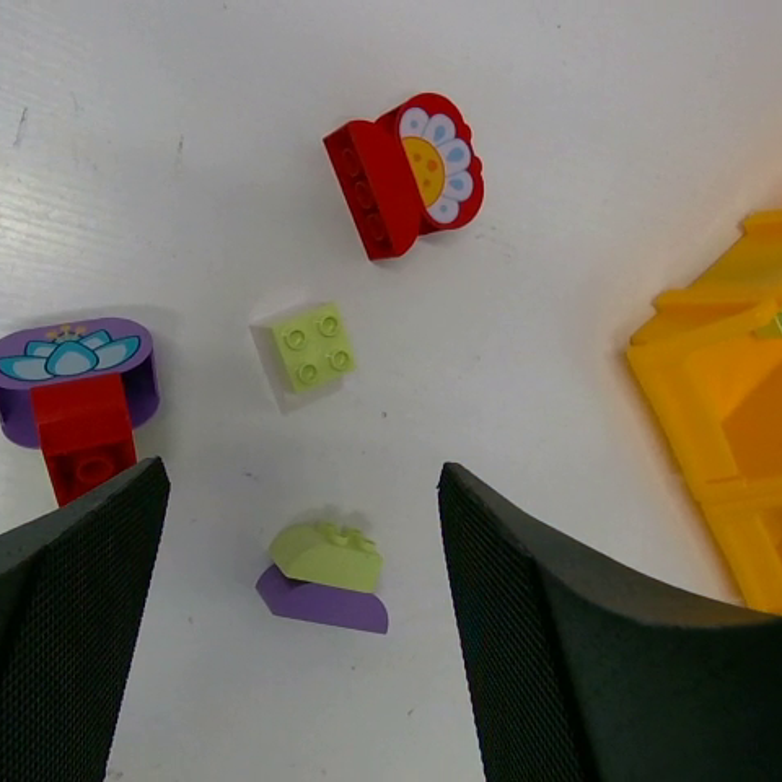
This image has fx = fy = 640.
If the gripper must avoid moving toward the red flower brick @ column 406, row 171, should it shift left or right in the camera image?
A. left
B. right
A. left
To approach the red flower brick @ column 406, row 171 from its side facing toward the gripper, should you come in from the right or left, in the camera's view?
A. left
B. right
A. left
